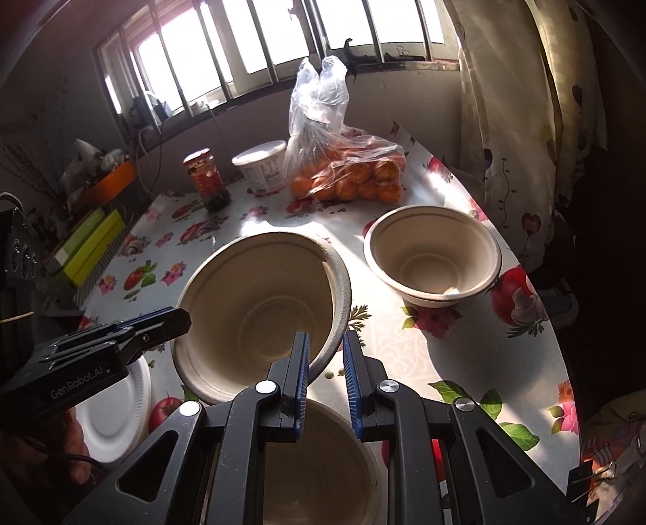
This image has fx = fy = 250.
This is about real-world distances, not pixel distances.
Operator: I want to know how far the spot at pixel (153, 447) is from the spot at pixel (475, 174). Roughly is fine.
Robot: 30 inches
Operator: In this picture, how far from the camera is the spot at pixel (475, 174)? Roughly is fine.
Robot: 22 inches
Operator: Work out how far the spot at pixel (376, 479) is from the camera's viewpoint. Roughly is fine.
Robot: 4 inches
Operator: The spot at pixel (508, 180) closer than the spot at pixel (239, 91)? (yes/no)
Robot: yes
